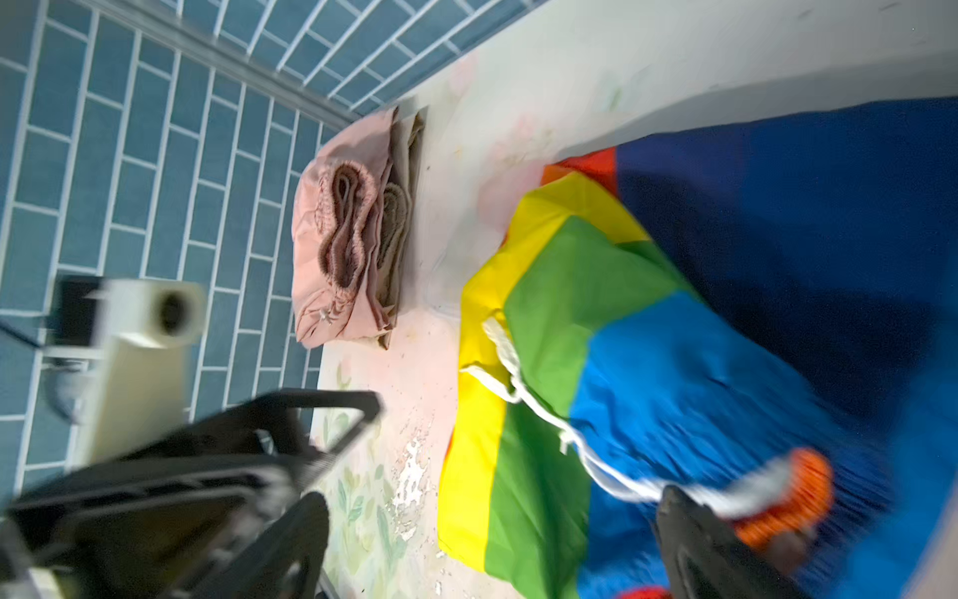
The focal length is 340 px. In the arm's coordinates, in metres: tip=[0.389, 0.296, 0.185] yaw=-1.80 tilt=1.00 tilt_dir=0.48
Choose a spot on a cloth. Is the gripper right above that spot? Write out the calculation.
Cloth: at (495, 500)
Where the gripper would land: (613, 461)
Error right in the picture ≈ -0.072 m
Error up in the picture ≈ -0.028 m
Picture right, in the arm's axes = (cos(yaw), sin(yaw)) = (cos(-1.80), sin(-1.80)) = (-0.227, -0.974)
Picture up, in the arm's axes = (-sin(yaw), cos(yaw)) = (0.974, -0.227)
Move = error right × picture right + error up × picture up = -0.072 × (-0.227, -0.974) + (-0.028) × (0.974, -0.227) = (-0.011, 0.076) m
New position = tip + move = (0.389, 0.296) + (-0.011, 0.076) = (0.378, 0.372) m
Distance to move = √((-0.011)² + 0.076²) = 0.077 m
Lined up (within 0.02 m)? 0.077 ≥ 0.02, so no
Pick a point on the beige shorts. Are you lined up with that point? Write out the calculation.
Beige shorts: at (402, 207)
Where the gripper would land: (613, 461)
Error right in the picture ≈ -0.294 m
Error up in the picture ≈ 0.255 m
Picture right, in the arm's axes = (cos(yaw), sin(yaw)) = (cos(-1.80), sin(-1.80)) = (-0.227, -0.974)
Picture up, in the arm's axes = (-sin(yaw), cos(yaw)) = (0.974, -0.227)
Move = error right × picture right + error up × picture up = -0.294 × (-0.227, -0.974) + 0.255 × (0.974, -0.227) = (0.315, 0.228) m
New position = tip + move = (0.389, 0.296) + (0.315, 0.228) = (0.704, 0.524) m
Distance to move = √(0.315² + 0.228²) = 0.389 m
Lined up (within 0.02 m)? 0.389 ≥ 0.02, so no
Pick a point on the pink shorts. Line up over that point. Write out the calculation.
Pink shorts: at (337, 233)
Where the gripper would land: (613, 461)
Error right in the picture ≈ -0.323 m
Error up in the picture ≈ 0.207 m
Picture right, in the arm's axes = (cos(yaw), sin(yaw)) = (cos(-1.80), sin(-1.80)) = (-0.227, -0.974)
Picture up, in the arm's axes = (-sin(yaw), cos(yaw)) = (0.974, -0.227)
Move = error right × picture right + error up × picture up = -0.323 × (-0.227, -0.974) + 0.207 × (0.974, -0.227) = (0.275, 0.268) m
New position = tip + move = (0.389, 0.296) + (0.275, 0.268) = (0.664, 0.564) m
Distance to move = √(0.275² + 0.268²) = 0.384 m
Lined up before the move (within 0.02 m)? 0.384 ≥ 0.02, so no
